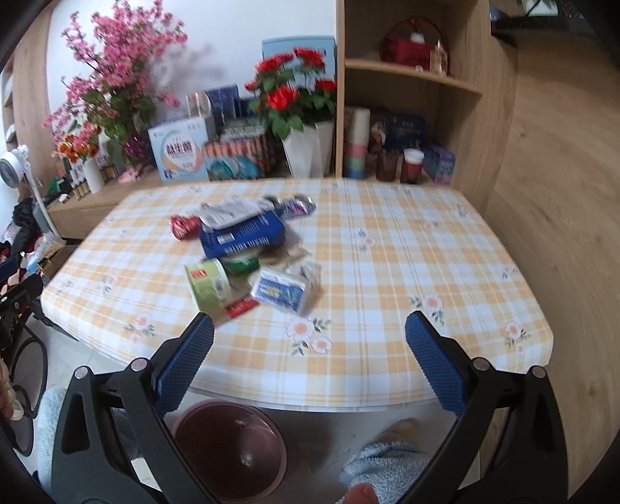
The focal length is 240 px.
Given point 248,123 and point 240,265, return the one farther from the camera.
point 248,123
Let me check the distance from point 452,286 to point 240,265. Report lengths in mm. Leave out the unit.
366
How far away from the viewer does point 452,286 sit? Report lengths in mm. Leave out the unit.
370
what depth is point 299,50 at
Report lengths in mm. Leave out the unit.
473
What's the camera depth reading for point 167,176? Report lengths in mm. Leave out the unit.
821
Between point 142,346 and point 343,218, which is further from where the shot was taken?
point 343,218
